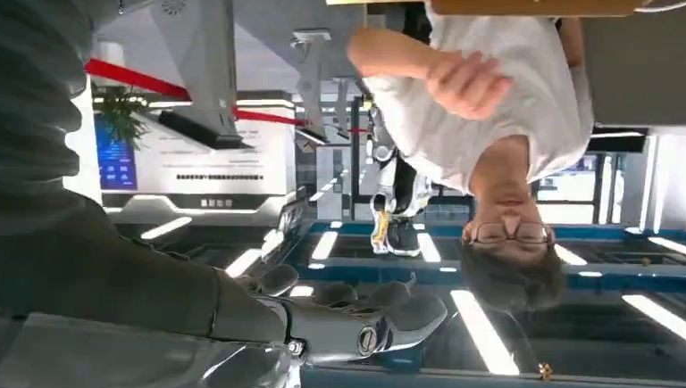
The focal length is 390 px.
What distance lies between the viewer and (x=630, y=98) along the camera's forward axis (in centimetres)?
39.5

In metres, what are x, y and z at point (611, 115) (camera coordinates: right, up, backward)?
(0.276, 0.081, -0.395)

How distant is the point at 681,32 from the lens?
0.392 meters

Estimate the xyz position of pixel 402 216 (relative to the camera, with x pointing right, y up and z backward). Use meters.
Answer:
(0.357, -0.135, -2.335)

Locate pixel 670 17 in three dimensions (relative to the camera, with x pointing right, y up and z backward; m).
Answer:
(0.331, 0.179, -0.391)

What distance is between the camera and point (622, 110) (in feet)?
1.297

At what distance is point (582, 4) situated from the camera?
365 millimetres

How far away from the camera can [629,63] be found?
0.394 m

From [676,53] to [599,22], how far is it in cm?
8.3

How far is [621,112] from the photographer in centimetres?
39.5

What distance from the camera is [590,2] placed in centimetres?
36.4

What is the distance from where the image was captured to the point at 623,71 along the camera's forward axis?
0.394 metres

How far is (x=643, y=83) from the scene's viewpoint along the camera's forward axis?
0.394m
